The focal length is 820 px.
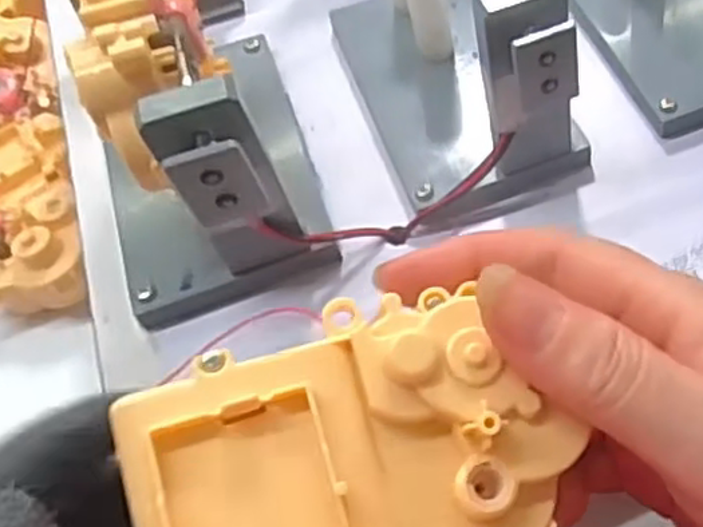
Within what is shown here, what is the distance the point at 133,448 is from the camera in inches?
7.16

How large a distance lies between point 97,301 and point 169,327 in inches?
1.12

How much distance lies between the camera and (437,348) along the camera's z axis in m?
0.18

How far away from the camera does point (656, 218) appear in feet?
0.92

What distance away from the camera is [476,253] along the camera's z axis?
206 mm

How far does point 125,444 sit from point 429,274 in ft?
0.25

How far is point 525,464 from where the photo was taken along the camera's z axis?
0.589 ft

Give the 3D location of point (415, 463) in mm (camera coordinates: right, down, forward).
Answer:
(15, 45, 186)

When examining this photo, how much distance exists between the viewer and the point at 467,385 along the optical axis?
18.1 centimetres

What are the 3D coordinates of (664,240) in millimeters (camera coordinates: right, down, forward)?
(111, -8, 275)

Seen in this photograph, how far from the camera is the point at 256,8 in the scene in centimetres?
39.1

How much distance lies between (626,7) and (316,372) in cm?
23.7

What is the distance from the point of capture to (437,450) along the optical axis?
0.19m

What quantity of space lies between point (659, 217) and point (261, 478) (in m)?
0.17

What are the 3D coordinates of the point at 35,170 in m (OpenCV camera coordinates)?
(-0.134, -0.042, 0.413)

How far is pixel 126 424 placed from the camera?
18.4 centimetres

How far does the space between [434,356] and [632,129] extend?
0.17 m
